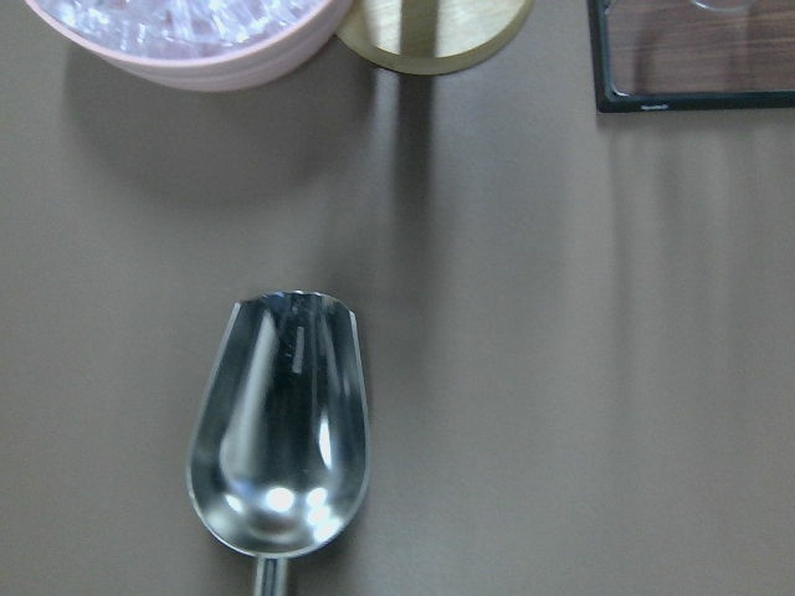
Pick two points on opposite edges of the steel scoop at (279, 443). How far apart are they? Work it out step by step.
Physical span ≈ 9.5 cm
Edge pixels: (191, 443), (367, 443)
Span in pixels = 367 - 191 = 176 px
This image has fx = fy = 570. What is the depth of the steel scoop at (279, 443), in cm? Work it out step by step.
Depth = focal length * physical span / span in pixels = 570 * 9.5 / 176 = 30.8 cm
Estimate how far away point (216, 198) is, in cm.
36.6
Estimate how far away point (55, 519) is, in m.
0.34
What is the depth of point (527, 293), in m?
0.36
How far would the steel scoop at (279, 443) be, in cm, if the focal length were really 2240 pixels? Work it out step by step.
Depth = focal length * physical span / span in pixels = 2240 * 9.5 / 176 = 120.9 cm
